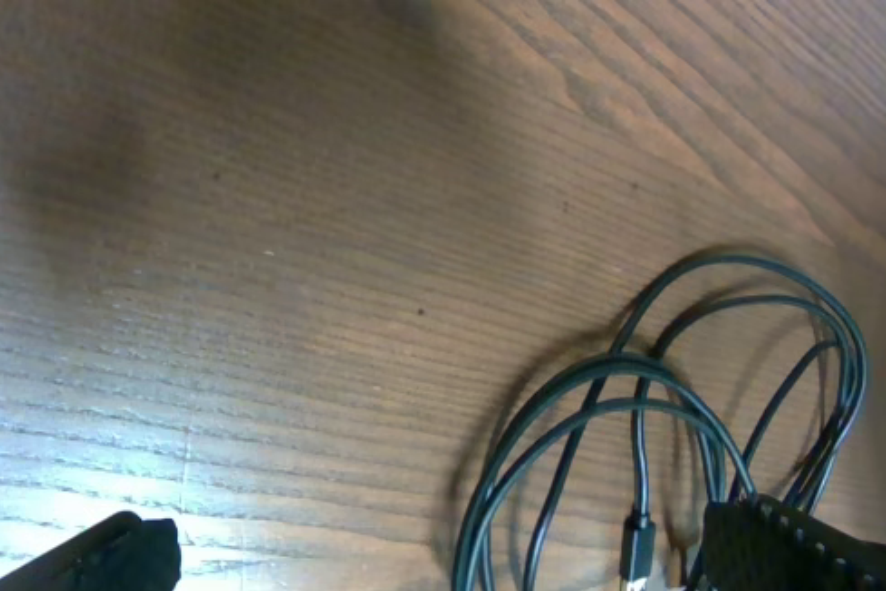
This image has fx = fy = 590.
### Give me the fingertip distance to the plug at <638, 544>. I need it in m.
0.212 m

